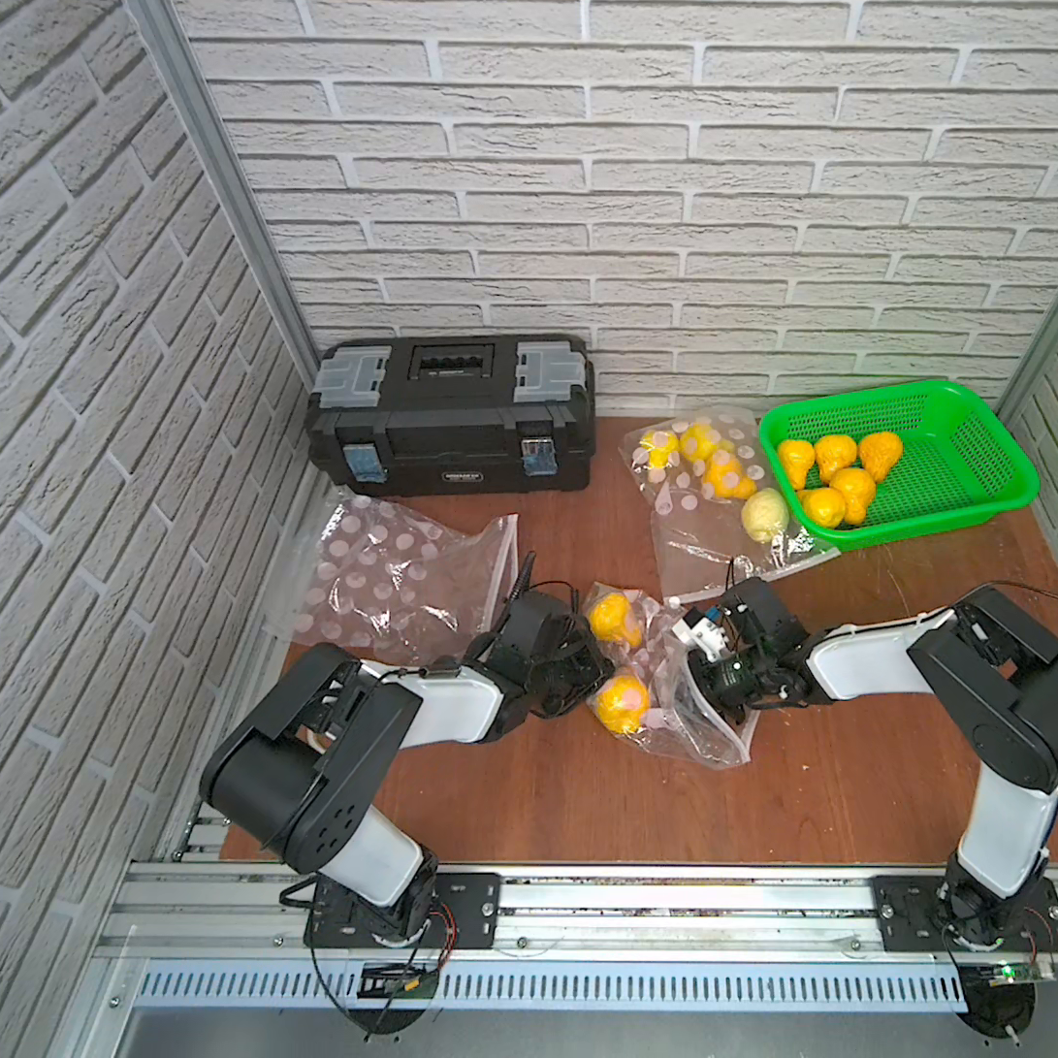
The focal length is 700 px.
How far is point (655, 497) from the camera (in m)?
1.094
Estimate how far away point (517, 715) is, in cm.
69.8
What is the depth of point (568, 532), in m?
1.079
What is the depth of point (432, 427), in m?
0.989
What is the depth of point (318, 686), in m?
0.492
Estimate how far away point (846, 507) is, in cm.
104.4
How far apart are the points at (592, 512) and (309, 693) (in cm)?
65.3
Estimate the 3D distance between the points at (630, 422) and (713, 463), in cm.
21.7
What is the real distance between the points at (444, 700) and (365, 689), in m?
0.074
